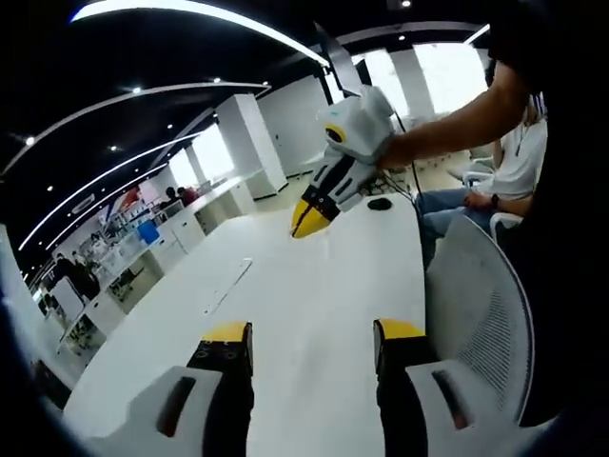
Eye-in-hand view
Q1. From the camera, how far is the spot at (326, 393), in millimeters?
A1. 261 mm

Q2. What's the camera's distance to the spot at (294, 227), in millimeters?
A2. 260 mm

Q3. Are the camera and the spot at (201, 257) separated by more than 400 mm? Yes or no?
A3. Yes

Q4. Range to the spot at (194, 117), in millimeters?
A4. 4003 mm

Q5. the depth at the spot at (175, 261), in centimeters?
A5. 211.6 cm

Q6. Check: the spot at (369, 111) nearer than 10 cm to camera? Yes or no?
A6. No

